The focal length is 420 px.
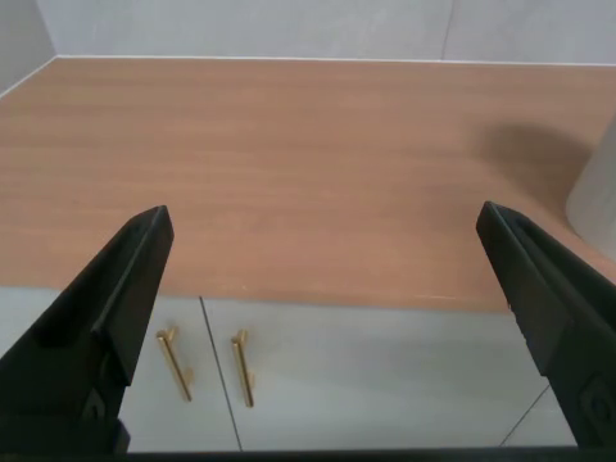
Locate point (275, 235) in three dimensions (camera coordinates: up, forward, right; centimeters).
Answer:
(-0.5, 44.4, -3.5)

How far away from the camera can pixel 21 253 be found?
0.417 metres

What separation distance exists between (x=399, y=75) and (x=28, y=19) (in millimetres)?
720

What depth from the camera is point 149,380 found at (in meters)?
0.541

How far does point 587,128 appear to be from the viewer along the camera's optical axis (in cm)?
64.9

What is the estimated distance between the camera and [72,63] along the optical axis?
83.2cm

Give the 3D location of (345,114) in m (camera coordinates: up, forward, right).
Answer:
(0.184, 0.667, 0.059)

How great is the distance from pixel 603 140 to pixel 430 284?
226mm

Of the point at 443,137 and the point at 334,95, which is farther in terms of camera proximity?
the point at 334,95

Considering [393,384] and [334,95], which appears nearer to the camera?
[393,384]

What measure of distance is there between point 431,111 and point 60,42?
75.6 cm

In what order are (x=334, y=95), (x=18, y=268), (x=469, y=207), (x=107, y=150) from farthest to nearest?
(x=334, y=95), (x=107, y=150), (x=469, y=207), (x=18, y=268)

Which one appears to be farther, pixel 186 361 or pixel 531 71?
pixel 531 71

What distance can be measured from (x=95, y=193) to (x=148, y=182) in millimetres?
62

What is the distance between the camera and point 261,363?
0.491 meters

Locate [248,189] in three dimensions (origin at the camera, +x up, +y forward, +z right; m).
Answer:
(0.051, 0.507, -0.073)

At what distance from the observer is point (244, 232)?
44.5 centimetres

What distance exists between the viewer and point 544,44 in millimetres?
812

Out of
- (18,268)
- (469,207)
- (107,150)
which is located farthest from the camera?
(107,150)

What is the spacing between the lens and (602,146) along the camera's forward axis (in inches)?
16.32

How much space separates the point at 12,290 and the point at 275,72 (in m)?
0.591

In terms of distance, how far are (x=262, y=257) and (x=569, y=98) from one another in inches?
25.45

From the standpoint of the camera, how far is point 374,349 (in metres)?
0.457
